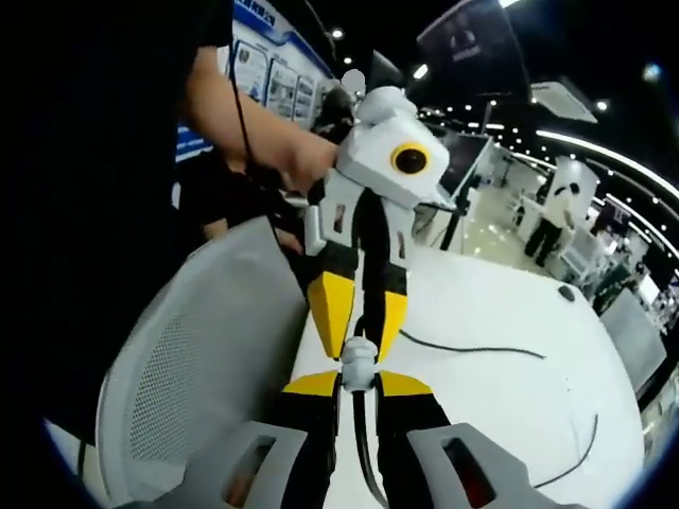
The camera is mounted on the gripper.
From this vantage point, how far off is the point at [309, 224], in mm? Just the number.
142
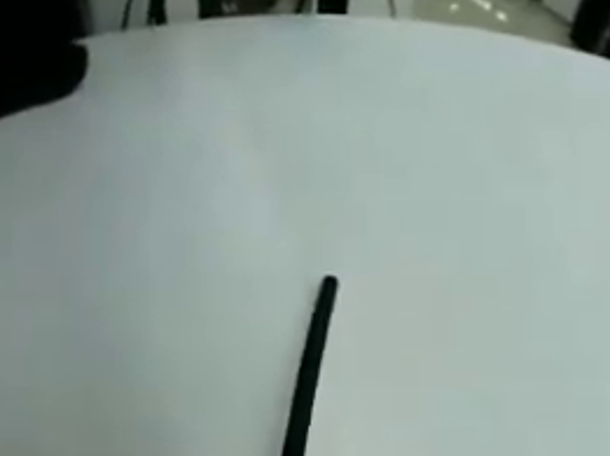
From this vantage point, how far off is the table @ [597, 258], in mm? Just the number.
220
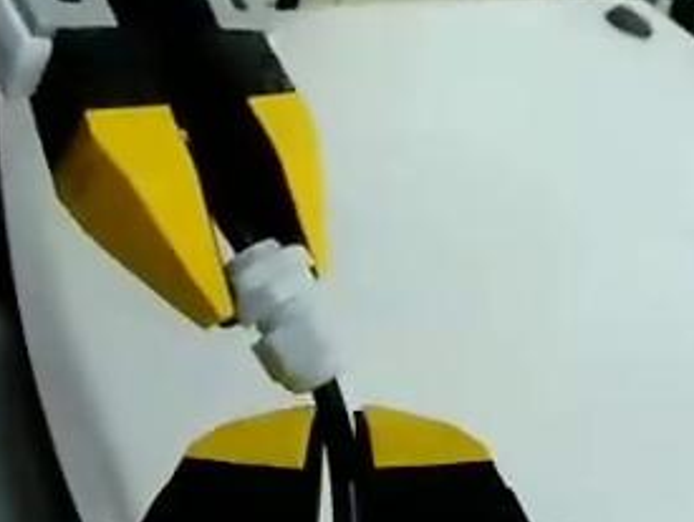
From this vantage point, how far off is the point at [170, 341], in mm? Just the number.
297
